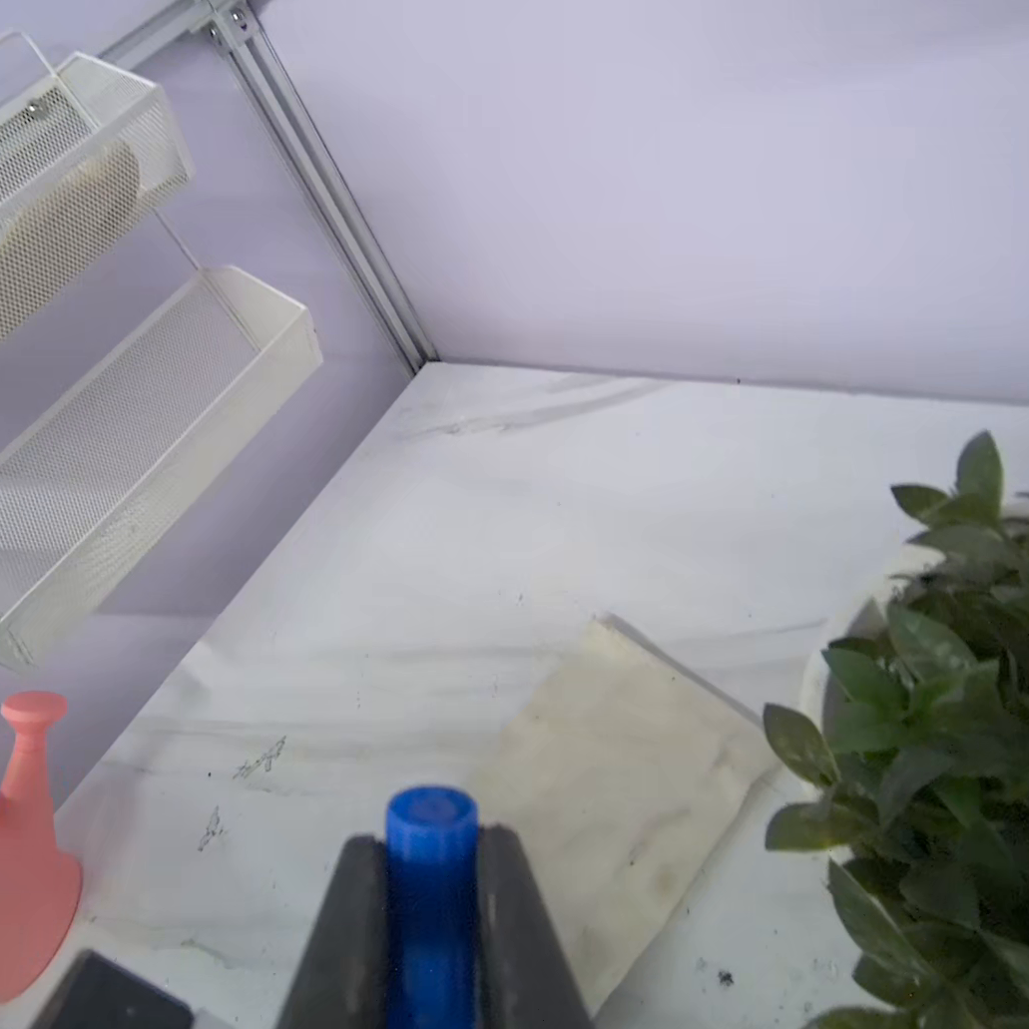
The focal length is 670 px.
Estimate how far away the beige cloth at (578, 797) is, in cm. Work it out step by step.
Actual size ≈ 12.6 cm
Opposite edges: (498, 739), (692, 881)
Apparent size = √((692 − 498)² + (881 − 739)²) = 240 px
Distance = focal length × actual size ÷ apparent size = 670 × 12.6 ÷ 240 = 35.2 cm
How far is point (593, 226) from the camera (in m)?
0.53
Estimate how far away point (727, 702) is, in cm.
36.3
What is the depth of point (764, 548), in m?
0.41
